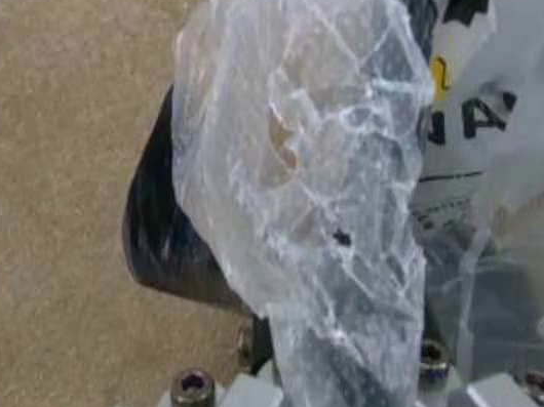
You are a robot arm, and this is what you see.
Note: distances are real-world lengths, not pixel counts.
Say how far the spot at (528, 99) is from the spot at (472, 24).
Around 0.059 m, point to point.
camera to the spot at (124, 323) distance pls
It's roughly 0.377 m from the lens.
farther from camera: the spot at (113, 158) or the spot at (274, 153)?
The spot at (113, 158), it's more distant.
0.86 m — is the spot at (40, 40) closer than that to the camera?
Yes.
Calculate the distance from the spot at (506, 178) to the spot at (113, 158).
Close to 0.309 m.
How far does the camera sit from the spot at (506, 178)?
Roughly 0.192 m from the viewpoint.
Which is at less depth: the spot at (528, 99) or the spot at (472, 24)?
The spot at (472, 24) is closer.
